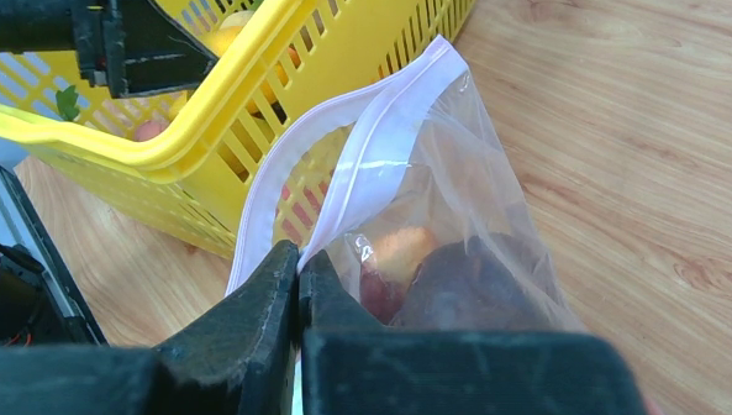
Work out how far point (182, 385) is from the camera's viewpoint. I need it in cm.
Close to 4.1cm.
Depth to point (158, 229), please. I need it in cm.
51.5cm or so.
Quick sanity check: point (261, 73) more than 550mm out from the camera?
No
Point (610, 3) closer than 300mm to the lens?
No
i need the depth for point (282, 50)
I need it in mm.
I'd estimate 284mm.
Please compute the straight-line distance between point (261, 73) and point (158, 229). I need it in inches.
Around 11.7in.
